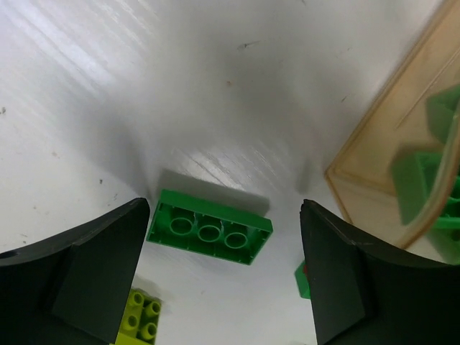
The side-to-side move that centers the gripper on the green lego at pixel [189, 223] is 1.7 cm to the left.
